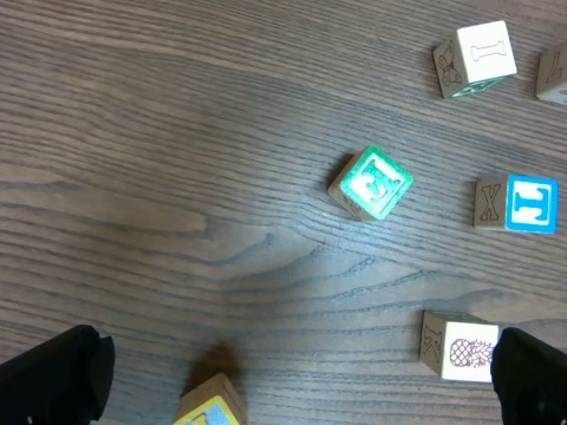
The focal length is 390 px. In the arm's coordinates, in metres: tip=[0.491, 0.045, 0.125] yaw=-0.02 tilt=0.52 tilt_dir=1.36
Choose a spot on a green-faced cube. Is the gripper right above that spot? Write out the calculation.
Green-faced cube: pixel (371, 184)
Spot straight below the gripper: (263, 283)
Offset right in the picture: about 0.054 m
Offset up in the picture: about 0.055 m
Picture right, in the arm's axes = (cos(yaw), sin(yaw)) = (cos(-0.02), sin(-0.02)) = (1.000, -0.020)
Picture up, in the arm's axes = (-sin(yaw), cos(yaw)) = (0.020, 1.000)
Move = offset right * picture right + offset up * picture up = 0.054 * (1.000, -0.020) + 0.055 * (0.020, 1.000) = (0.055, 0.054) m
New position = tip + move = (0.491, 0.045) + (0.055, 0.054) = (0.546, 0.099) m
Distance to move = sqrt(0.055^2 + 0.054^2) = 0.077 m
Lined up (within 0.02 m)? 0.077 >= 0.02, so no
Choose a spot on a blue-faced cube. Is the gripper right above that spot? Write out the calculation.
Blue-faced cube: pixel (515, 198)
Spot straight below the gripper: (263, 283)
Offset right in the picture: about 0.135 m
Offset up in the picture: about 0.050 m
Picture right, in the arm's axes = (cos(yaw), sin(yaw)) = (cos(-0.02), sin(-0.02)) = (1.000, -0.020)
Picture up, in the arm's axes = (-sin(yaw), cos(yaw)) = (0.020, 1.000)
Move = offset right * picture right + offset up * picture up = 0.135 * (1.000, -0.020) + 0.050 * (0.020, 1.000) = (0.136, 0.047) m
New position = tip + move = (0.491, 0.045) + (0.136, 0.047) = (0.627, 0.092) m
Distance to move = sqrt(0.136^2 + 0.047^2) = 0.144 m
Lined up (within 0.02 m)? 0.144 >= 0.02, so no
